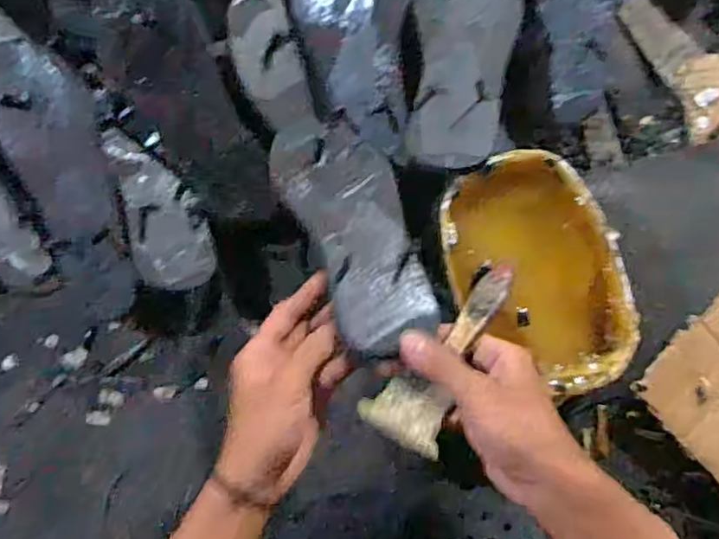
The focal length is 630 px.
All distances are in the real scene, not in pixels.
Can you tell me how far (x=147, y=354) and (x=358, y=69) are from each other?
32.6cm

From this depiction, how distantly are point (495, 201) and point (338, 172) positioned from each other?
0.130 meters

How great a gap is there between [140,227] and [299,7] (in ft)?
0.774

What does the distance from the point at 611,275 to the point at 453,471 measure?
21.5cm

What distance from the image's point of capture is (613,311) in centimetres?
50.2

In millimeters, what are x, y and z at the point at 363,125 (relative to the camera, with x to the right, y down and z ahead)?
(4, -124, 536)

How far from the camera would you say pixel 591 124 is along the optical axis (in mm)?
581

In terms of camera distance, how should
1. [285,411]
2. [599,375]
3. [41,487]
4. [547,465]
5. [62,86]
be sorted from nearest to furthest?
[547,465] < [285,411] < [599,375] < [62,86] < [41,487]

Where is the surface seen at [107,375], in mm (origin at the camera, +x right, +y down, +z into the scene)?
(-237, 99, 596)

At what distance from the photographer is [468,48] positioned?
1.757 feet

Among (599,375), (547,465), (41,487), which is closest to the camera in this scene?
(547,465)

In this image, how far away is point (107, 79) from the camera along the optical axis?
0.541 meters

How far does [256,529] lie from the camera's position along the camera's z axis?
1.299 ft

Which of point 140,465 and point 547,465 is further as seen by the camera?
point 140,465

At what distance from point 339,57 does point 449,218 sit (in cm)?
17.1

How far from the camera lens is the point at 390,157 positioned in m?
0.521

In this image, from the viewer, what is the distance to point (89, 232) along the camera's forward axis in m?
0.553

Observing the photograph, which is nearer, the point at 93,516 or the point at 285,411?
the point at 285,411

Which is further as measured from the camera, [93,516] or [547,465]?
[93,516]

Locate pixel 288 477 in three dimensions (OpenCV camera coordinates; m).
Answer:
(-0.046, 0.133, 0.408)

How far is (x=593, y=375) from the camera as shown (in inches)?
19.04

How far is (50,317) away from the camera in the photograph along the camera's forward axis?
59.2 centimetres
